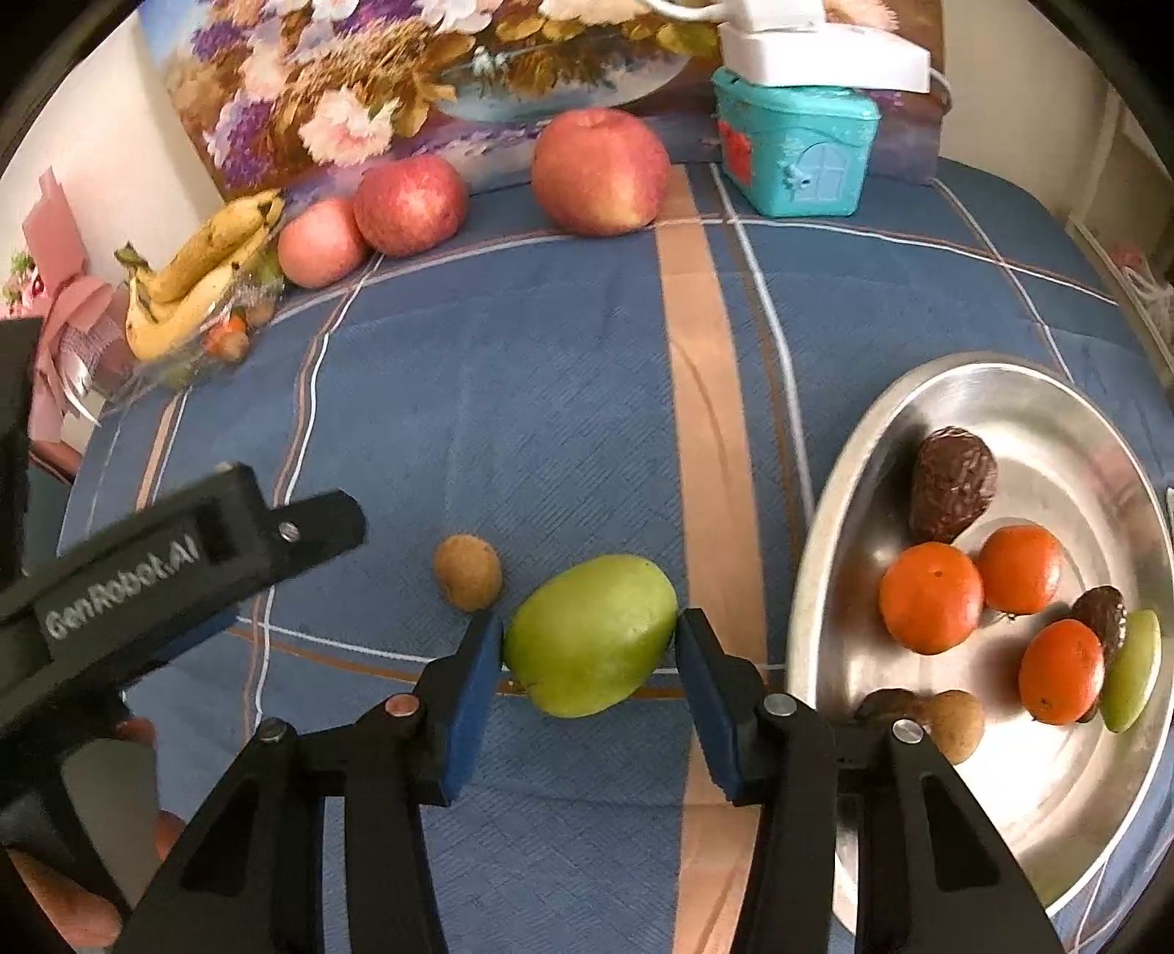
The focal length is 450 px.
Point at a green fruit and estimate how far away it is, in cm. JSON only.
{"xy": [593, 630], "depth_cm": 10.5}
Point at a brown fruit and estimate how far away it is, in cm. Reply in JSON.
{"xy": [467, 568], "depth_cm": 14.3}
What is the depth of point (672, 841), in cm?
11.4
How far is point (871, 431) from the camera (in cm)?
11.7
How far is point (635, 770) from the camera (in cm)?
12.5
